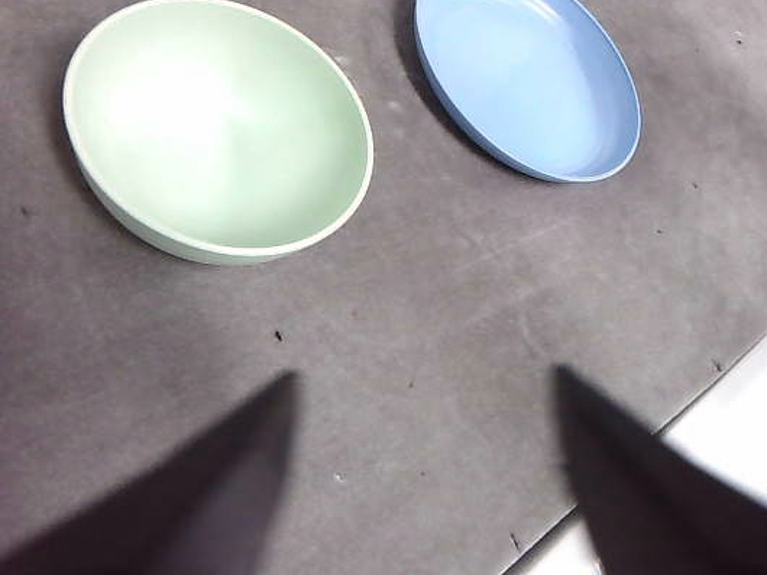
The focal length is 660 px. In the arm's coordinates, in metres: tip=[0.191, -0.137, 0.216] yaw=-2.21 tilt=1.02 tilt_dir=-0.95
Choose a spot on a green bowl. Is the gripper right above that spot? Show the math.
Green bowl: pixel (222, 133)
Spot straight below the gripper: (222, 542)
Offset right in the image ≈ -0.036 m
Offset up in the image ≈ 0.189 m
Image right, in the arm's axes = (cos(yaw), sin(yaw)) = (cos(-2.21), sin(-2.21)) = (-0.597, -0.803)
Image up, in the arm's axes = (-sin(yaw), cos(yaw)) = (0.803, -0.597)
Move = offset right · image right + offset up · image up = -0.036 · (-0.597, -0.803) + 0.189 · (0.803, -0.597) = (0.173, -0.084) m
Goal = tip + move = (0.191, -0.137) + (0.173, -0.084) = (0.364, -0.221) m
Distance to move = √(0.173² + (-0.084)²) = 0.192 m
Lined up (within 0.02 m)? 0.192 ≥ 0.02, so no
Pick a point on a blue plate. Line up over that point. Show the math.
Blue plate: pixel (524, 68)
Spot straight below the gripper: (222, 542)
Offset right in the image ≈ 0.170 m
Offset up in the image ≈ 0.339 m
Image right, in the arm's axes = (cos(yaw), sin(yaw)) = (cos(-2.21), sin(-2.21)) = (-0.597, -0.803)
Image up, in the arm's axes = (-sin(yaw), cos(yaw)) = (0.803, -0.597)
Move = offset right · image right + offset up · image up = 0.170 · (-0.597, -0.803) + 0.339 · (0.803, -0.597) = (0.171, -0.339) m
Goal = tip + move = (0.191, -0.137) + (0.171, -0.339) = (0.362, -0.476) m
Distance to move = √(0.171² + (-0.339)²) = 0.380 m
Lined up already (within 0.02 m)? 0.380 ≥ 0.02, so no
